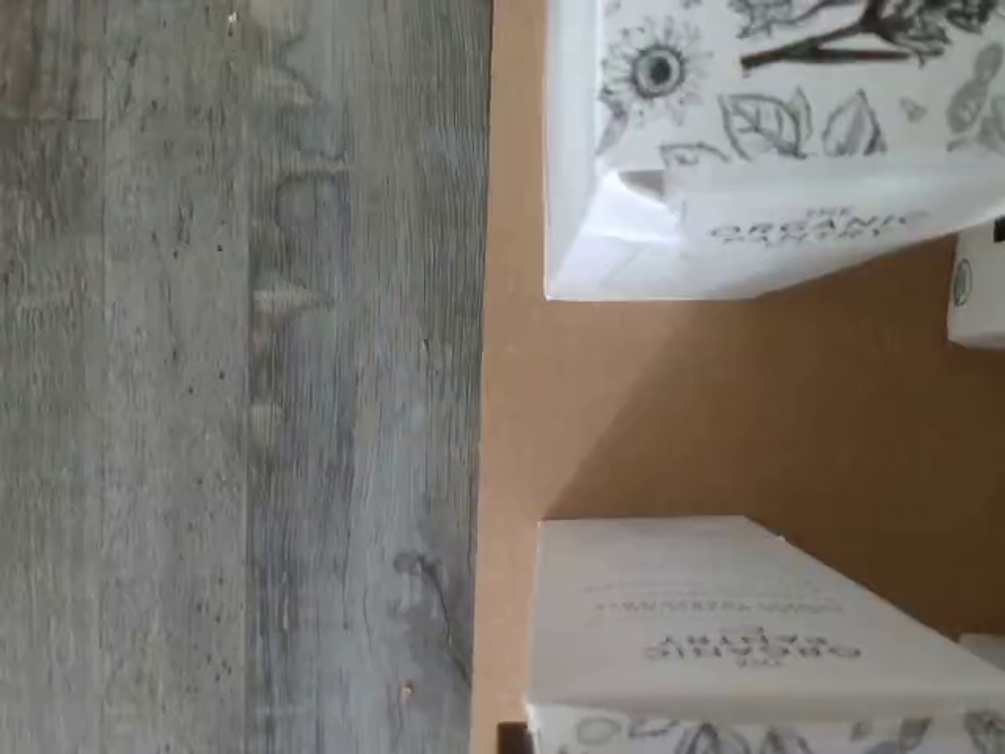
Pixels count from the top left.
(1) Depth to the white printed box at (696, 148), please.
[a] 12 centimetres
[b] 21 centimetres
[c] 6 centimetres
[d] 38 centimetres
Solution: a
